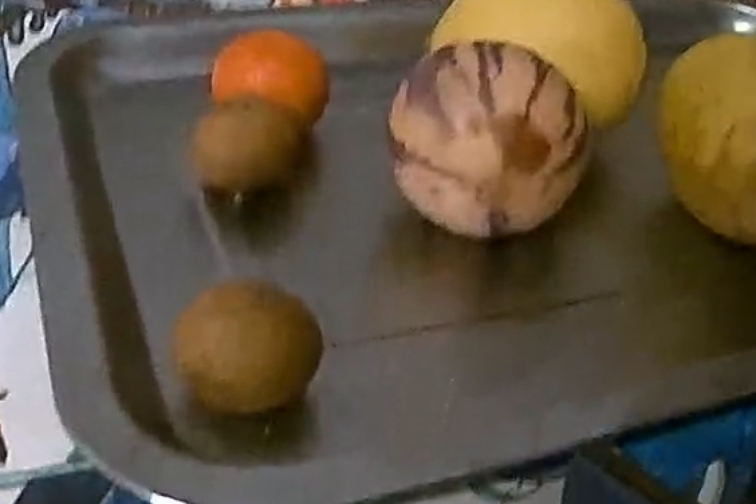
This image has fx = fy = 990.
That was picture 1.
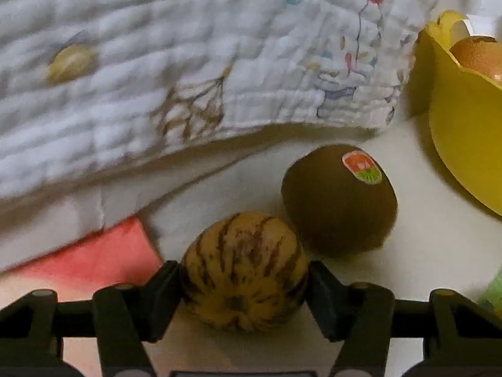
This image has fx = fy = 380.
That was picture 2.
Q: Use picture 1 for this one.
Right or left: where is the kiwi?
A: left
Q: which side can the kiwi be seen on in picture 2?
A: right
